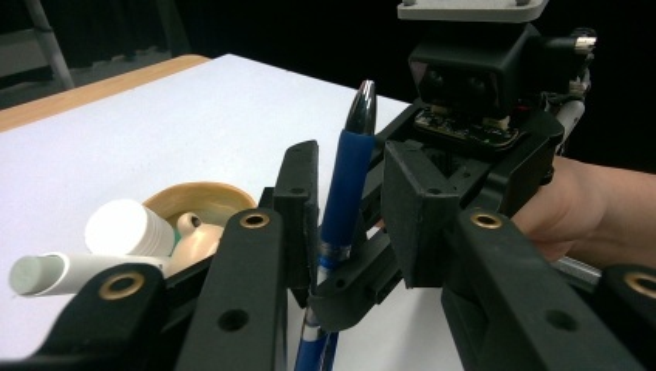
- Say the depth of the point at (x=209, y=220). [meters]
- 0.203 m
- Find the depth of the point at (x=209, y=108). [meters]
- 0.427 m
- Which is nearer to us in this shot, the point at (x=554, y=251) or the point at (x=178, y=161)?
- the point at (x=554, y=251)
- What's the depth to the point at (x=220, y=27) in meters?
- 1.169 m
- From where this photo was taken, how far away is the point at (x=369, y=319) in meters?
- 0.222 m
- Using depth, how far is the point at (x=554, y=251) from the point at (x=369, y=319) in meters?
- 0.118 m
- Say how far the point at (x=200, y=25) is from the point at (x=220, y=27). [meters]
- 0.119 m
